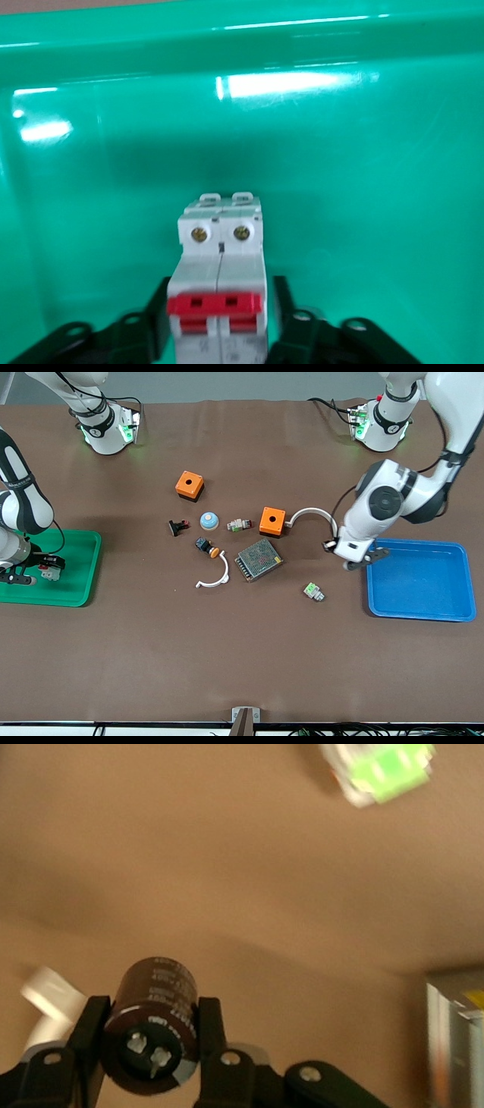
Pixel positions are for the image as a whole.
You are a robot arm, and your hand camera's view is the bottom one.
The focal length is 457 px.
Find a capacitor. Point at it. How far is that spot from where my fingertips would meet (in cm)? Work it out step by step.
Where the fingertips would meet: pixel (152, 1040), depth ≈ 16.4 cm
Capacitor: pixel (154, 1019), depth ≈ 13.5 cm
Forward = object depth − fingertip depth = 13.5 − 16.4 = -2.9 cm
Right of the fingertips ≈ 0.2 cm
Down from the fingertips ≈ -1.8 cm
Distance = √(forward² + right² + down²) = √((-2.9)² + 0.2² + (-1.8)²) = 3.4 cm
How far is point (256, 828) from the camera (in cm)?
23.5
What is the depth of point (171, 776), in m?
0.229
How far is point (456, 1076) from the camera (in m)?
0.246
